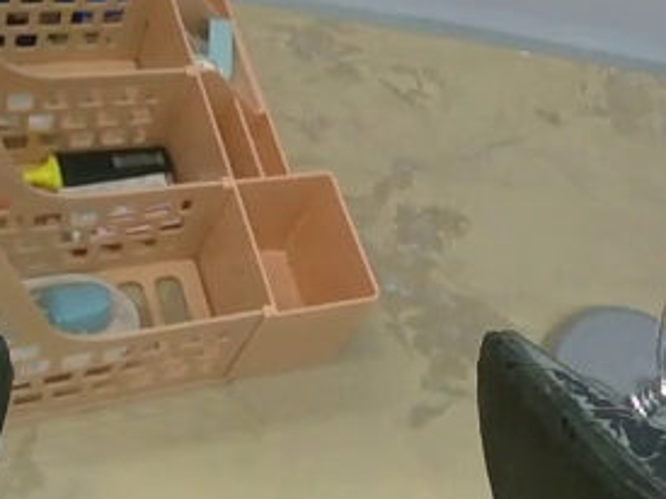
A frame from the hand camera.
Give me the depth of the point at 248,253.
A: 28.8 cm
B: 51.2 cm
B
How far away from the viewer does the point at 95,449 sit?
A: 23.4 cm
B: 51.1 cm
C: 34.6 cm
B
The point at 146,405 and the point at 601,148: how much farther off is the second one?
A: 39.9 cm
B: 63.8 cm
C: 25.0 cm
C
Measure how much further back the point at 473,153 is relative to the point at 100,417.
A: 20.7 cm
B: 13.5 cm
A
What's the as-the-crow-flies distance from the point at 473,153 to the point at 95,449?
A: 15.9 cm
B: 24.2 cm
C: 36.8 cm
D: 56.1 cm
C
Report the depth value at the point at 555,8.
A: 81.6 cm
B: 12.6 cm
C: 23.5 cm
D: 43.8 cm
A
